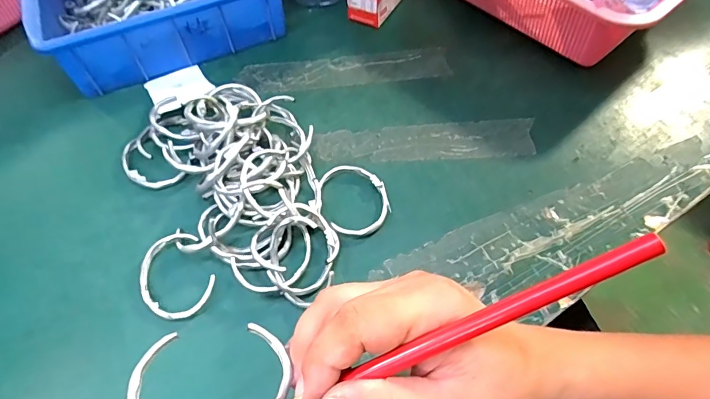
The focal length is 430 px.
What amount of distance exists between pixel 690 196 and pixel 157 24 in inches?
19.69

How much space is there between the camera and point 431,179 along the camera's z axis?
0.381 meters

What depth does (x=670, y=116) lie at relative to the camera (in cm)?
40.6

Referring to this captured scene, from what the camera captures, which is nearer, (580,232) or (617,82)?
(580,232)

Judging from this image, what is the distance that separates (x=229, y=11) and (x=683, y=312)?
1193 millimetres

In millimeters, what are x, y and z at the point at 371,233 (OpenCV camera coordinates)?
(13, 27, 352)

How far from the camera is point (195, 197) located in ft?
1.234

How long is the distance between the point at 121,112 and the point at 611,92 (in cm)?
49.1

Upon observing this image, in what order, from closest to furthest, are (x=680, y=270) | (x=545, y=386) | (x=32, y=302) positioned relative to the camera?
(x=545, y=386) < (x=32, y=302) < (x=680, y=270)

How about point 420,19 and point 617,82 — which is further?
point 420,19

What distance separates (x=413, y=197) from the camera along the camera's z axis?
0.371 m

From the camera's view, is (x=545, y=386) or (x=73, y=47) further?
(x=73, y=47)

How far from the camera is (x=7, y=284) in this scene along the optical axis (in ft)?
1.109

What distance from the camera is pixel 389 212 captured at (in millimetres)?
364

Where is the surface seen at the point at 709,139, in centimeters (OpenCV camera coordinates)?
(32.4, -5.5, 39.5)

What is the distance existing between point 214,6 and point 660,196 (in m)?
0.443

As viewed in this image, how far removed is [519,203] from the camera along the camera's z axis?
0.365 m

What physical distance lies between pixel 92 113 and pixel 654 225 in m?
0.526

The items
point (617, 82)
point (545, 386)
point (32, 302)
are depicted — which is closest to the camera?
point (545, 386)

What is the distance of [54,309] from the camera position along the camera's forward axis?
32.7 cm

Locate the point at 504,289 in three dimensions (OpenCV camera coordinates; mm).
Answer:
(113, 68, 328)

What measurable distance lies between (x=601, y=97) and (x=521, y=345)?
0.332 meters

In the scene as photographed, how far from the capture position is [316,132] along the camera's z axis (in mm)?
410
